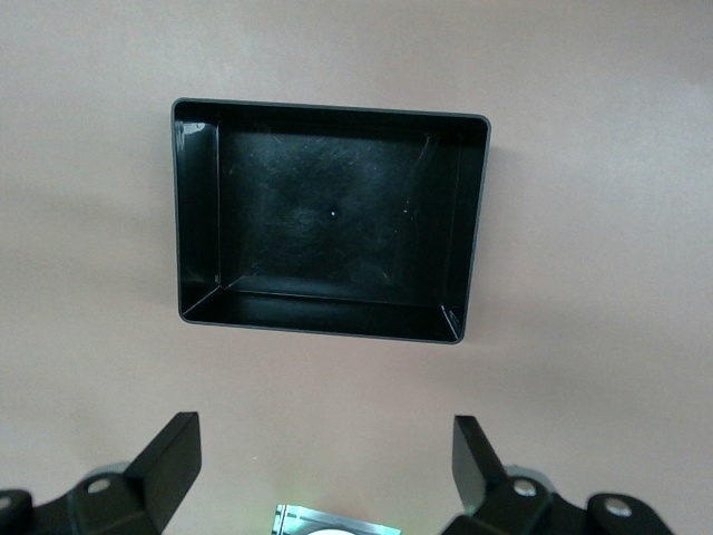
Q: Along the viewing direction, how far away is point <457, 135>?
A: It's 0.504m away.
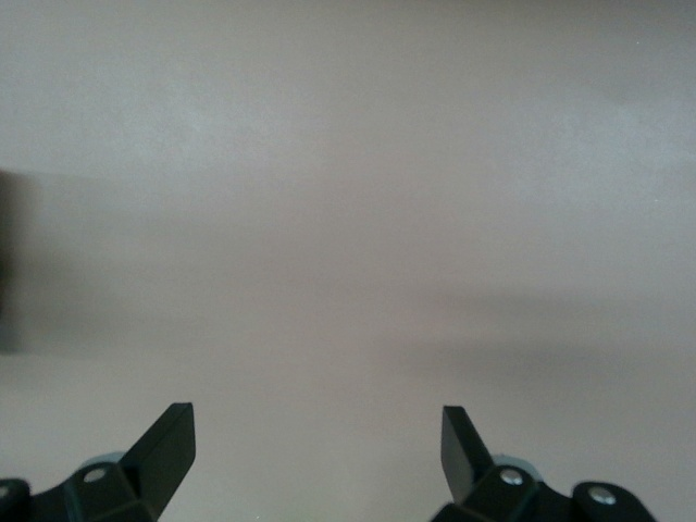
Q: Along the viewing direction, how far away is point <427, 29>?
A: It's 0.507m away.
